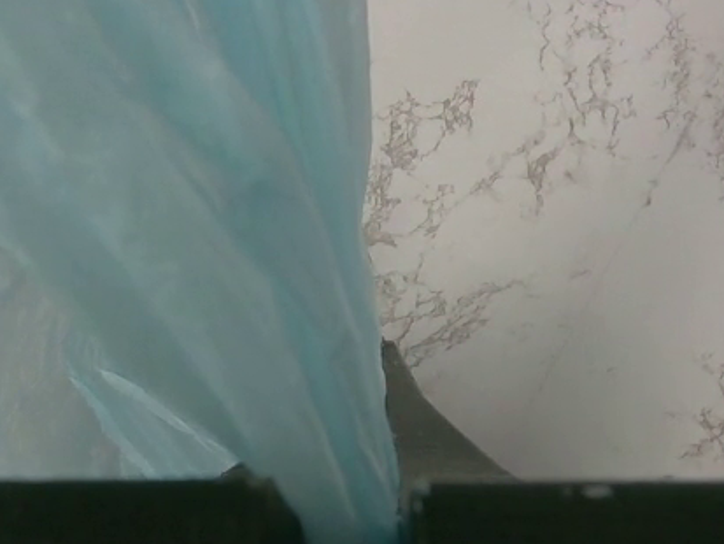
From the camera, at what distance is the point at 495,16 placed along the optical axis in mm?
529

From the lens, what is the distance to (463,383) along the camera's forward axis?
0.399m

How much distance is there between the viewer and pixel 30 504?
34mm

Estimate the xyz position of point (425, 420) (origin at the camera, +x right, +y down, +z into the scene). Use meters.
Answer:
(0.010, 0.022, 0.103)

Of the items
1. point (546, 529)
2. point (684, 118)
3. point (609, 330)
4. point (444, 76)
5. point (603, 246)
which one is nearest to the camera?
point (546, 529)

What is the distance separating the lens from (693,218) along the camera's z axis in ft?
1.339

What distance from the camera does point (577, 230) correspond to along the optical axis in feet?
1.394

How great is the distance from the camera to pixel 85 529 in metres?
0.033

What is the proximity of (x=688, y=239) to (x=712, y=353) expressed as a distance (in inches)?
2.85

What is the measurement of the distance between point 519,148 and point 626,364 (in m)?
0.166

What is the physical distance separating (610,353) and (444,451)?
323 mm

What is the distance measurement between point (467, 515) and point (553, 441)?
14.18 inches

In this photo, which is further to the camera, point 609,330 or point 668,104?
point 668,104

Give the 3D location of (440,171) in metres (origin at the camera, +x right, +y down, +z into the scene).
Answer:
(0.055, -0.070, 0.474)

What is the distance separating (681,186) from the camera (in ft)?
1.376

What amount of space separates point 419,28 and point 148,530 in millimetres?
555

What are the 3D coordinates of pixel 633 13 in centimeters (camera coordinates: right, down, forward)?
(20.0, -19.1, 49.5)

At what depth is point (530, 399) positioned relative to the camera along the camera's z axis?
38.4cm

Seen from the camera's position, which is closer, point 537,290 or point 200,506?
point 200,506

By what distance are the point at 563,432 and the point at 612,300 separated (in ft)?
0.276

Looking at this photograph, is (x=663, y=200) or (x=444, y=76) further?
(x=444, y=76)

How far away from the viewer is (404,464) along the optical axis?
0.277ft

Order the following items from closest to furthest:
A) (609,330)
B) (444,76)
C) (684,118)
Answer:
(609,330) < (684,118) < (444,76)
